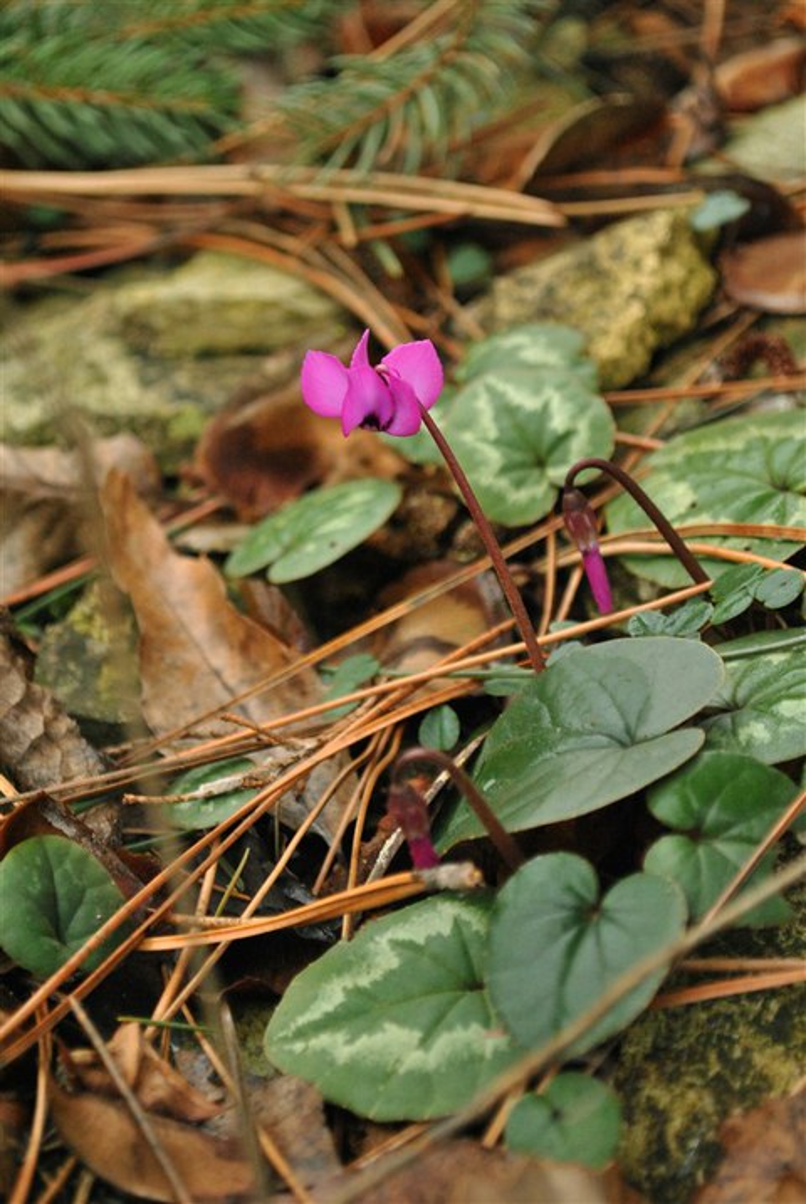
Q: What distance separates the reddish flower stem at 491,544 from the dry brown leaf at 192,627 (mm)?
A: Around 83 mm.
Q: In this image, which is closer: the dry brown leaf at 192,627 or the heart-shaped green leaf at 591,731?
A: The heart-shaped green leaf.
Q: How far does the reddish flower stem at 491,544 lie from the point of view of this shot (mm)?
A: Around 294 mm.
